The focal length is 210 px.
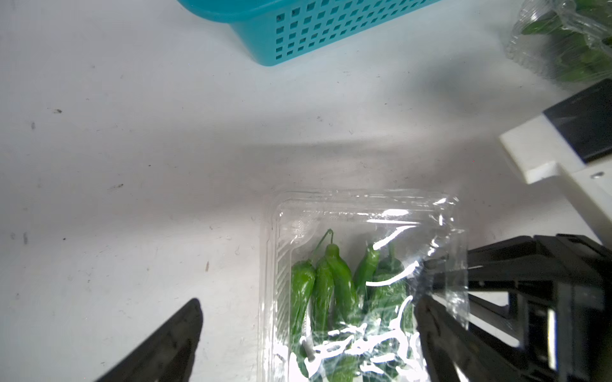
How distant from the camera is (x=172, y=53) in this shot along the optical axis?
20.5 cm

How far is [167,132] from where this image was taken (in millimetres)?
198

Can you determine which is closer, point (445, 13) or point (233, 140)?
point (233, 140)

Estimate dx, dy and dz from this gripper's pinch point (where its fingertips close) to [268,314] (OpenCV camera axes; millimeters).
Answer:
(-32, 55, 94)

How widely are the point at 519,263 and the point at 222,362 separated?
0.225m

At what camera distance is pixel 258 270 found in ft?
0.629

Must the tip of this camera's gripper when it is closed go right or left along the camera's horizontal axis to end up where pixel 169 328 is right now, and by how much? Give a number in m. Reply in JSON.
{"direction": "left", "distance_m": 0.048}

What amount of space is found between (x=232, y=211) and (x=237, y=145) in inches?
2.26

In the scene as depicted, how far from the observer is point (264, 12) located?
0.347ft

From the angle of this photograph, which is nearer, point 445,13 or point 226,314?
point 226,314

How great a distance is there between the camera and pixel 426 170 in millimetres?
206

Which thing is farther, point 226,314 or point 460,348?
point 226,314

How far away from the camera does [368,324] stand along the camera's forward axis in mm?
161

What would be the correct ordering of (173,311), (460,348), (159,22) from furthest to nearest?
(159,22) > (173,311) > (460,348)

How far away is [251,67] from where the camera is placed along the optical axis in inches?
8.11

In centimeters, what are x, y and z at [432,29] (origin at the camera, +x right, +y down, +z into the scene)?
(13.1, -15.1, 21.9)

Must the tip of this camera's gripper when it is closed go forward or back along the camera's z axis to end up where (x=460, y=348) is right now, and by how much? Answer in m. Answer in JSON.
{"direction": "back", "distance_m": 0.026}

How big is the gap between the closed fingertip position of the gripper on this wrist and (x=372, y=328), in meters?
0.096

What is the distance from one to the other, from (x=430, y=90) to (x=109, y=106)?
0.307 metres

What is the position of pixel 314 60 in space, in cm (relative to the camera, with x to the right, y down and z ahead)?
(1.0, -11.7, 20.9)

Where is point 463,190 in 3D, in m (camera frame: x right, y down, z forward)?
(0.153, 0.003, 0.206)

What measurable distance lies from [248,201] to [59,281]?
172mm

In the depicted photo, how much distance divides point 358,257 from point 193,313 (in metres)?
0.145

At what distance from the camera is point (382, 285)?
0.541ft

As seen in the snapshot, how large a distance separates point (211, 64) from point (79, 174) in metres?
0.151

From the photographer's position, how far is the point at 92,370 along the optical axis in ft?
0.587

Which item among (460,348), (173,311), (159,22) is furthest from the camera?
(159,22)
